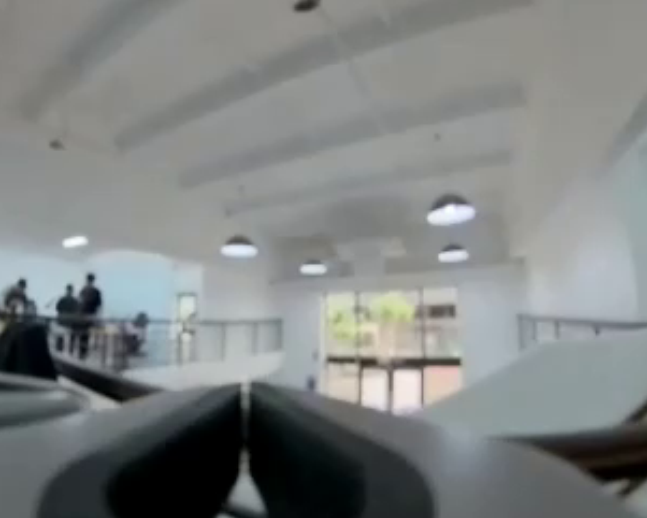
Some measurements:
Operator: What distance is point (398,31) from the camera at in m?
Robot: around 2.64 m
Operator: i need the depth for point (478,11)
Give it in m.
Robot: around 2.43 m
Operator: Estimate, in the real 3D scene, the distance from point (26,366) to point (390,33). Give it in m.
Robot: around 3.45 m
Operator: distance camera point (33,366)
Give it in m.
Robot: around 0.59 m
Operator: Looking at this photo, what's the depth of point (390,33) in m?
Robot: around 2.67 m
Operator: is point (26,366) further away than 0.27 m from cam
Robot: yep
